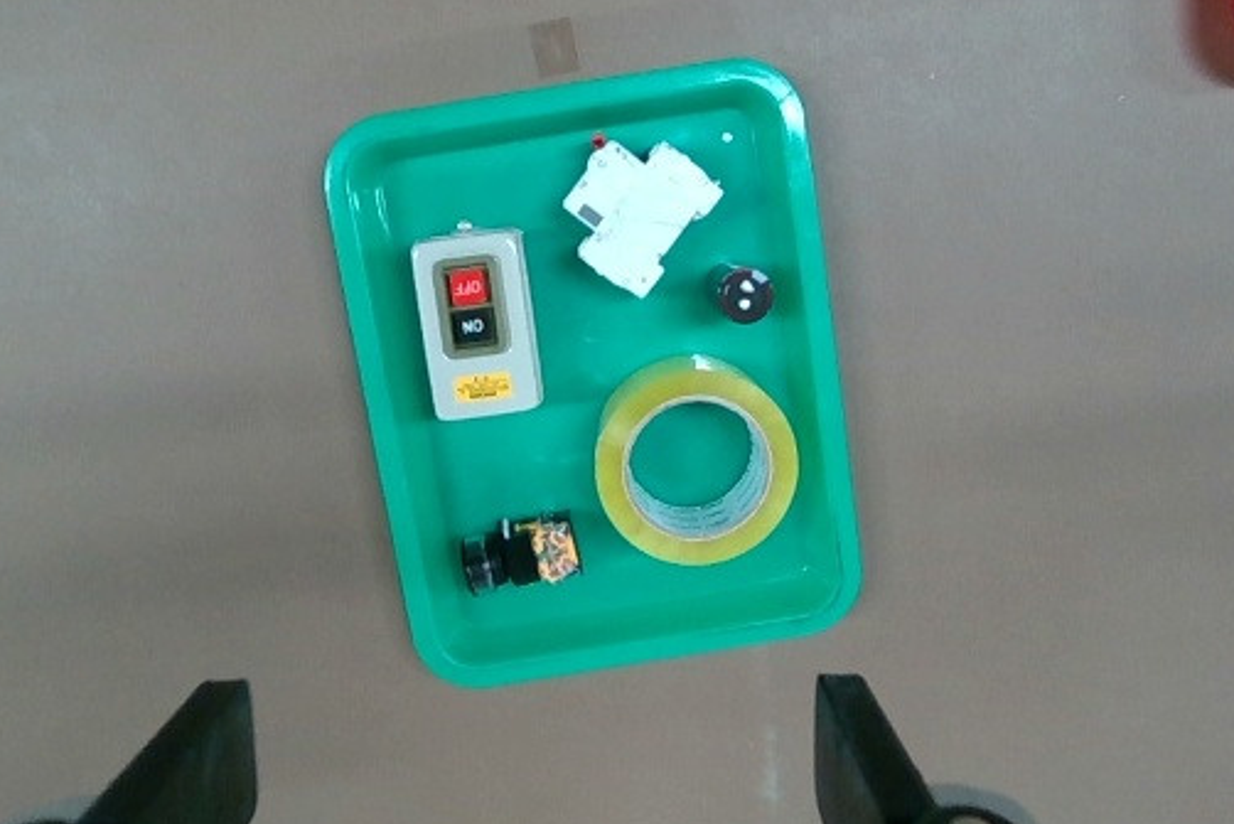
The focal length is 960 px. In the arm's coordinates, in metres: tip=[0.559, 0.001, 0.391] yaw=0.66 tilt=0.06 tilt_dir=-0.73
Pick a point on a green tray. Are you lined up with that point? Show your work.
Green tray: pixel (487, 163)
Spot straight below the gripper: (572, 339)
Offset right in the image ≈ -0.046 m
Offset up in the image ≈ 0.102 m
Image right, in the arm's axes = (cos(yaw), sin(yaw)) = (cos(0.66), sin(0.66)) = (0.790, 0.613)
Image up, in the arm's axes = (-sin(yaw), cos(yaw)) = (-0.613, 0.790)
Move = offset right × image right + offset up × image up = -0.046 × (0.790, 0.613) + 0.102 × (-0.613, 0.790) = (-0.099, 0.052) m
Goal = tip + move = (0.559, 0.001) + (-0.099, 0.052) = (0.460, 0.053) m
Distance to move = √((-0.099)² + 0.052²) = 0.112 m
Lined up (within 0.02 m)? 0.112 ≥ 0.02, so no
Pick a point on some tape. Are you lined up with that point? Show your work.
Tape: pixel (696, 534)
Spot straight below the gripper: (572, 339)
Offset right in the image ≈ 0.067 m
Offset up in the image ≈ -0.106 m
Image right, in the arm's axes = (cos(yaw), sin(yaw)) = (cos(0.66), sin(0.66)) = (0.790, 0.613)
Image up, in the arm's axes = (-sin(yaw), cos(yaw)) = (-0.613, 0.790)
Move = offset right × image right + offset up × image up = 0.067 × (0.790, 0.613) + (-0.106) × (-0.613, 0.790) = (0.118, -0.043) m
Goal = tip + move = (0.559, 0.001) + (0.118, -0.043) = (0.677, -0.042) m
Distance to move = √(0.118² + (-0.043)²) = 0.126 m
Lined up (within 0.02 m)? 0.126 ≥ 0.02, so no
